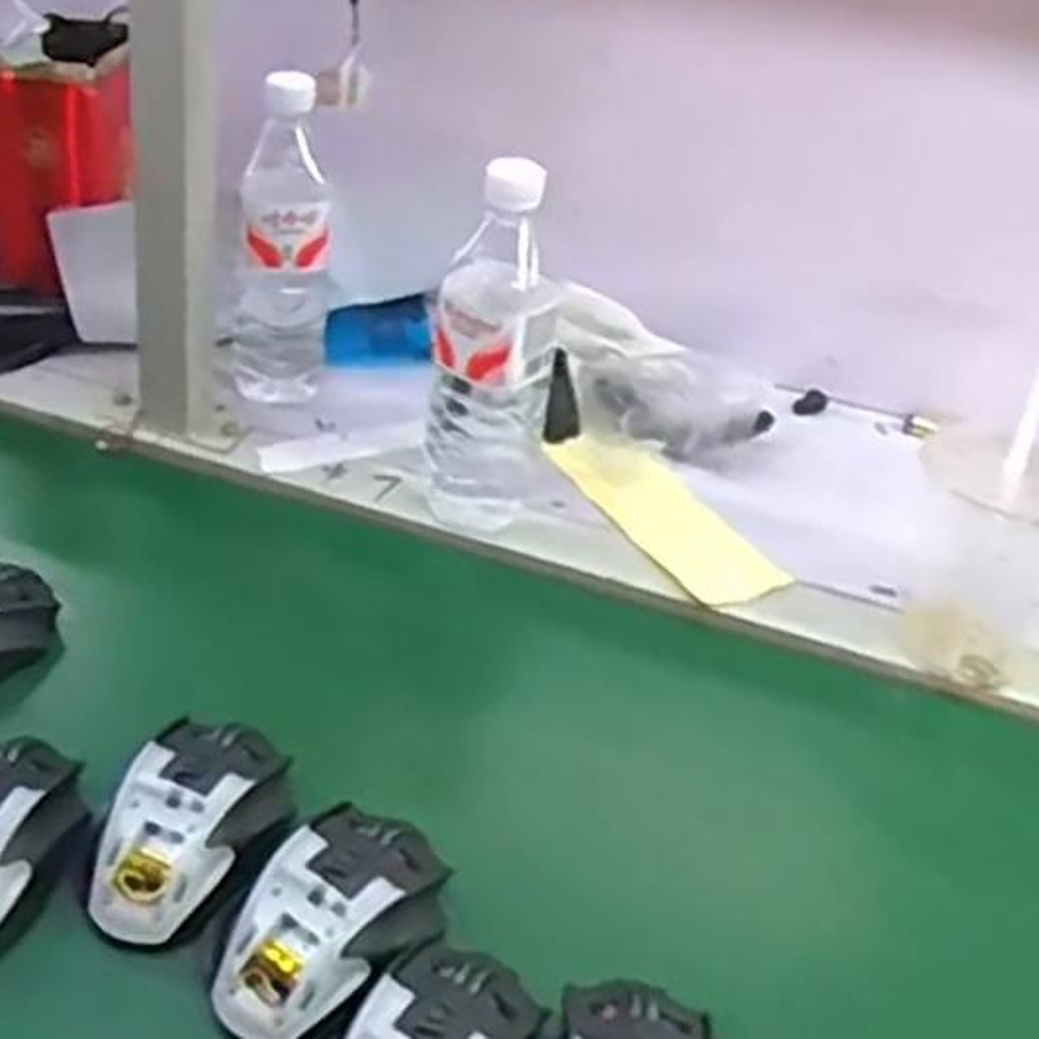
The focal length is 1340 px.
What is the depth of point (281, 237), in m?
0.877
